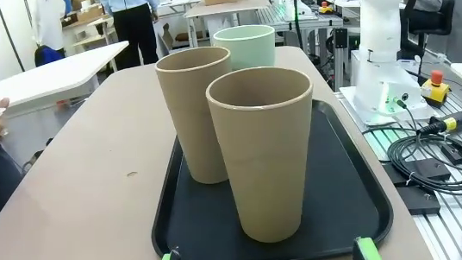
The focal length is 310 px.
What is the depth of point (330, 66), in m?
2.525
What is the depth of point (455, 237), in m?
0.444
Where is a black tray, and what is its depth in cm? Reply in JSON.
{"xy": [346, 205], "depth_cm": 34.6}
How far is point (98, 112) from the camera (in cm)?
65.6
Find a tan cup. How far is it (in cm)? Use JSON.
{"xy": [258, 110], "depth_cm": 21.2}
